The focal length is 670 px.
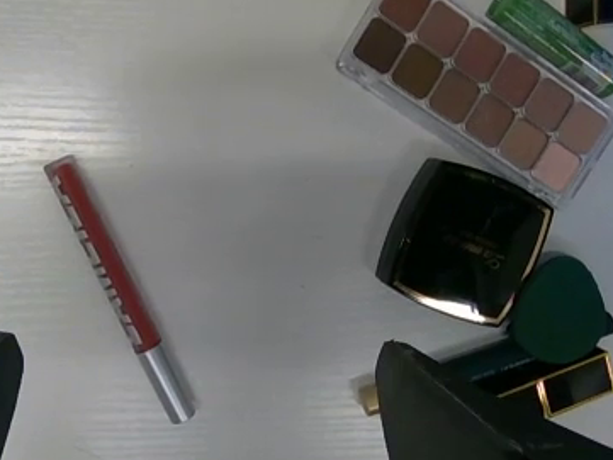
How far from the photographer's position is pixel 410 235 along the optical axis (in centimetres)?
30.9

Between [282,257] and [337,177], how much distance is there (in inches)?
1.75

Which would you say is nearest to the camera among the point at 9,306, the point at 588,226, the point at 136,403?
the point at 9,306

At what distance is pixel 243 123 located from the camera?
0.985 ft

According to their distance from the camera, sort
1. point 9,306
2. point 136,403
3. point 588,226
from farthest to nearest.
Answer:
1. point 588,226
2. point 136,403
3. point 9,306

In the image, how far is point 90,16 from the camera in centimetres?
27.8

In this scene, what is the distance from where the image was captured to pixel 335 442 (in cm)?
33.4

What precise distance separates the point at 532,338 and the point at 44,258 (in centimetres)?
23.1

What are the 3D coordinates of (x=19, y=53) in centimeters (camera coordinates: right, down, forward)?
(-12.1, -7.5, 27.3)

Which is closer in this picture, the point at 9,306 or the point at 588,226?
the point at 9,306

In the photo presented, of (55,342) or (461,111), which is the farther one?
(461,111)

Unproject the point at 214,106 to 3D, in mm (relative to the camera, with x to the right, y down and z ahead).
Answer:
(-41, -54, 296)

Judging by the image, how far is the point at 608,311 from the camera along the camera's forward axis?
359 mm

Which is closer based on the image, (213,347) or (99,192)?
(99,192)

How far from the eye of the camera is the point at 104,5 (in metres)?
0.279

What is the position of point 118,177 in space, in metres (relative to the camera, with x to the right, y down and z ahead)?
(-0.084, -0.023, 0.290)

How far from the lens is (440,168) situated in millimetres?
311

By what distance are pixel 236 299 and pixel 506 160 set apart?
14.2 centimetres

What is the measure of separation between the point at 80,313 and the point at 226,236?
0.249ft

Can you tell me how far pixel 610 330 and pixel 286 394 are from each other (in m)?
0.164

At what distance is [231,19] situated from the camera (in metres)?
0.293

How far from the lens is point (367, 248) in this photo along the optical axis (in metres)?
0.323

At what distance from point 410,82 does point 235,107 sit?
79mm
